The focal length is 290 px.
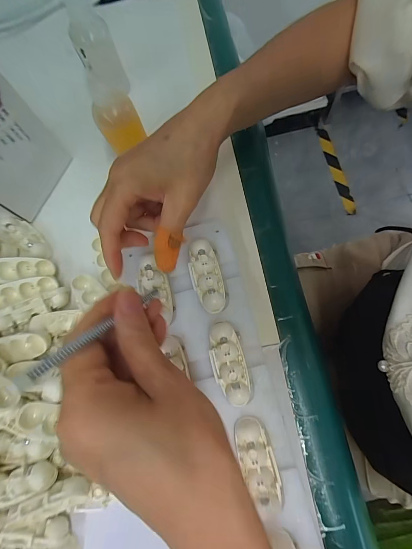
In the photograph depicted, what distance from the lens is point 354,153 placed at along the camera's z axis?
1196 mm

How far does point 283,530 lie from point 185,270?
0.204 metres

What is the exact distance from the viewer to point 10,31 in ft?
1.231

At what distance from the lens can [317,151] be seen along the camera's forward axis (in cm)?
118.4

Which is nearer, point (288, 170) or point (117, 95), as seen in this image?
point (117, 95)

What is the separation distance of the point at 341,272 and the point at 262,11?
89.5 centimetres

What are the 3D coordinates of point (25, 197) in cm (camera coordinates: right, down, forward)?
(-17.6, -7.5, 28.2)

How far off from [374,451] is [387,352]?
0.521ft

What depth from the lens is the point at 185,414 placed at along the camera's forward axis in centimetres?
12.6

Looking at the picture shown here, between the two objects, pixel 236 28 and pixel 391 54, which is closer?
pixel 391 54

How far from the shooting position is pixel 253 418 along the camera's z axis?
218 millimetres

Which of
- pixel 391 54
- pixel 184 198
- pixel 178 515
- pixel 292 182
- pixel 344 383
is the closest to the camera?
pixel 178 515

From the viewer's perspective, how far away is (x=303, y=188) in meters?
1.131

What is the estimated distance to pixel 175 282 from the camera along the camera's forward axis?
256mm

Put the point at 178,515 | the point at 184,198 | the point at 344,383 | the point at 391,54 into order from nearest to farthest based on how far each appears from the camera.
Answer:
the point at 178,515 < the point at 184,198 < the point at 391,54 < the point at 344,383

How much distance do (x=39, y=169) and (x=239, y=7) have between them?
2.968 feet

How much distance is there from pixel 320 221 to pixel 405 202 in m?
0.333

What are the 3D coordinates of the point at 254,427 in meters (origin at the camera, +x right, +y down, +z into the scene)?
(0.035, 0.110, 0.210)

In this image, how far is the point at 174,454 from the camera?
113mm

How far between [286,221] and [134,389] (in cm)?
105.5

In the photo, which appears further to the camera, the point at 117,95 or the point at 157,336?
the point at 117,95

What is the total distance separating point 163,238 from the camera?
0.724ft

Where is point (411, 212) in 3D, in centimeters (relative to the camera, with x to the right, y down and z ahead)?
(79.8, -23.9, 112.8)
